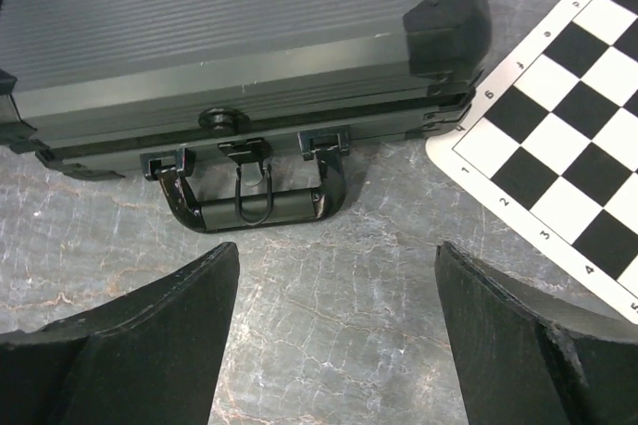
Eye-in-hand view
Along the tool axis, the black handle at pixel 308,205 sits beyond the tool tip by 10.7 cm.
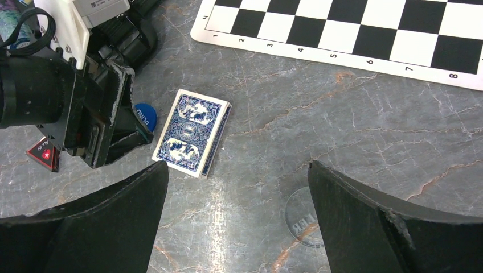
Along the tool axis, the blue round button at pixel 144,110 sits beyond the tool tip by 14.6 cm.
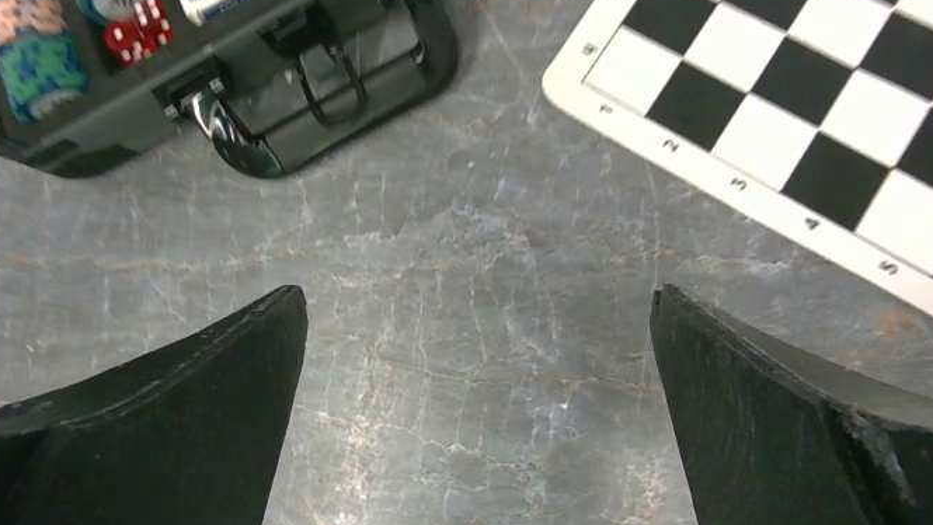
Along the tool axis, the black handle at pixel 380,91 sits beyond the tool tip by 17.0 cm.
